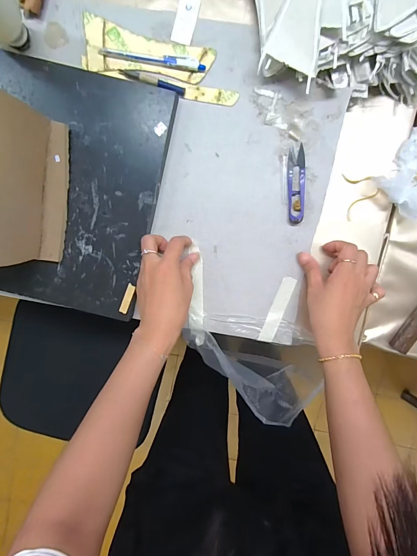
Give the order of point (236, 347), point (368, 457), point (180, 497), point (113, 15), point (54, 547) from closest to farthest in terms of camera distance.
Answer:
point (54, 547) → point (368, 457) → point (113, 15) → point (180, 497) → point (236, 347)

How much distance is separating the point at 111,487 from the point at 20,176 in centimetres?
34.8

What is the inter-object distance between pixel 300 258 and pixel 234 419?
53.2 centimetres

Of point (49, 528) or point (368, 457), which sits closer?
point (49, 528)

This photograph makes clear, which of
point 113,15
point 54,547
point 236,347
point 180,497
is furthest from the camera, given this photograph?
point 236,347

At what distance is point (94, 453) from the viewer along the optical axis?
0.998 ft

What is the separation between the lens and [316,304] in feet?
1.271

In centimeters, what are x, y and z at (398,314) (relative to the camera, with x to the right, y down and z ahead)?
(27.4, 5.2, 45.1)

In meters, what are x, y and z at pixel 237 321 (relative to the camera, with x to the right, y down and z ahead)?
(0.042, 0.062, 0.446)

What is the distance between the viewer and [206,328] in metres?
0.443

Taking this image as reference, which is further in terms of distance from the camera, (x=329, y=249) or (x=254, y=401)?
(x=254, y=401)

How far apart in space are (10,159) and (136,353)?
253mm

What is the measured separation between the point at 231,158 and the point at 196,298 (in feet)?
0.647

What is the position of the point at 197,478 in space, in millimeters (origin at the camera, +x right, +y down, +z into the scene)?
(-19, 344, 535)

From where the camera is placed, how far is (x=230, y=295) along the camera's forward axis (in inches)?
17.49

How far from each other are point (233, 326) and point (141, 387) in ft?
0.520

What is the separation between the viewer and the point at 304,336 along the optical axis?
0.434 m

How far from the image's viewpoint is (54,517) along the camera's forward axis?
0.271m

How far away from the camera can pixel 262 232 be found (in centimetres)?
42.9

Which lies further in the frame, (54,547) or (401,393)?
(401,393)

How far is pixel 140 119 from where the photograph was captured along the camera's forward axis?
39.4cm

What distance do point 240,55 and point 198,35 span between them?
5.9 centimetres

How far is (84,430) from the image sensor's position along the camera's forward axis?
316 mm
